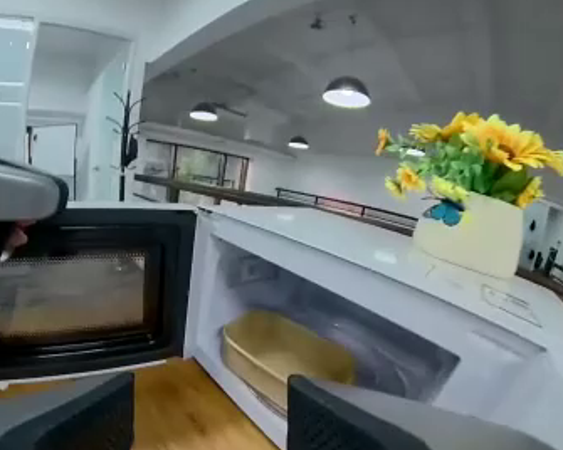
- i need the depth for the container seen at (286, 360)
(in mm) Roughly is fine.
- about 332mm
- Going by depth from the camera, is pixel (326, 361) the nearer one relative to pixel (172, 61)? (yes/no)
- yes
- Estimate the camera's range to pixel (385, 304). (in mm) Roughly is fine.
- about 181mm
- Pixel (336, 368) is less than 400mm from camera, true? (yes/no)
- yes
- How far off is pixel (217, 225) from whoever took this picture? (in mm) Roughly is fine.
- about 293mm
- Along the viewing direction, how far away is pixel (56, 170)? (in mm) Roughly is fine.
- about 3140mm
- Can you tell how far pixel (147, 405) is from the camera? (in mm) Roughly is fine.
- about 251mm
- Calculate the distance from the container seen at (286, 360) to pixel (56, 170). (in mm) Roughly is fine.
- about 4735mm
